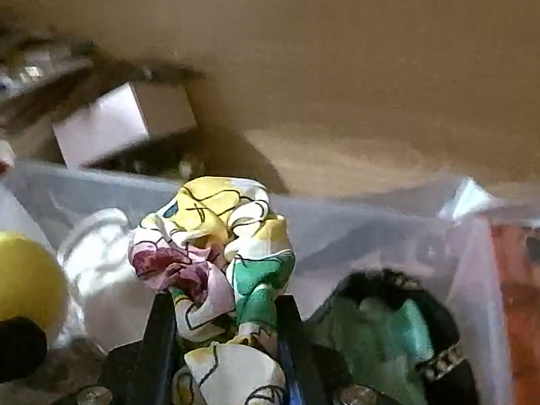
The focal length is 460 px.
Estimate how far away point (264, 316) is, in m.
0.111
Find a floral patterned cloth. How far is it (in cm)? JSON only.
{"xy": [214, 247], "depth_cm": 12.8}
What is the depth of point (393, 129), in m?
0.287
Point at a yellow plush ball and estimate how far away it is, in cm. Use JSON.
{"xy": [2, 275], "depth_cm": 13.4}
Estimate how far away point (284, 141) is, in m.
0.325
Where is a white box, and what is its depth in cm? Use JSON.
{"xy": [139, 112], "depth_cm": 27.2}
